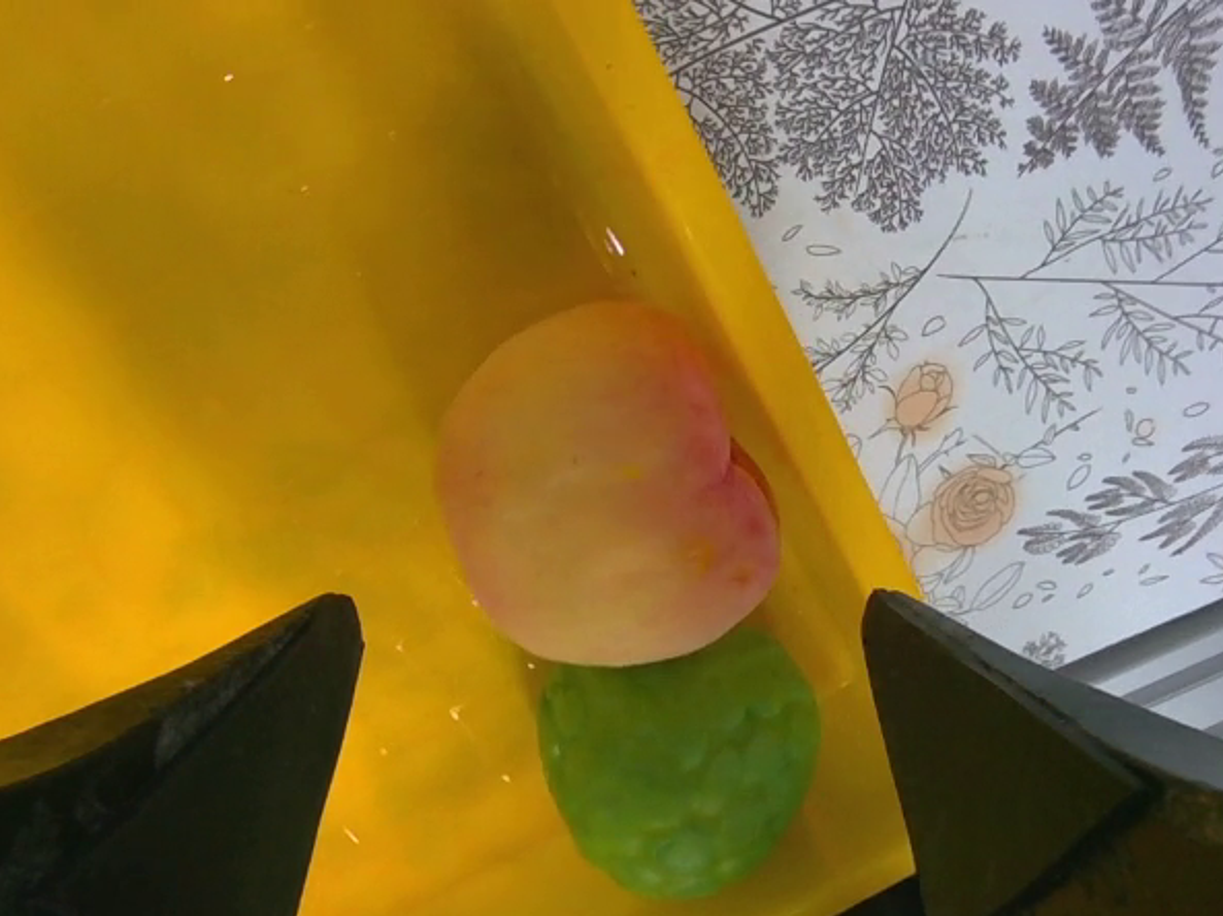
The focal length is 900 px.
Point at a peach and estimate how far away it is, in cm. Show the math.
Position in the image: (609, 514)
Endpoints: (520, 335), (676, 654)
Apparent span = √((676 − 520)² + (654 − 335)²) = 355 px
Real span ≈ 7.3 cm
Distance from the camera = focal length × real span / apparent span = 900 × 7.3 / 355 = 18.5 cm
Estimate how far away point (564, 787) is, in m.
0.218
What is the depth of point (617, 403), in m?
0.167
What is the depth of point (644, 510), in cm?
16.9
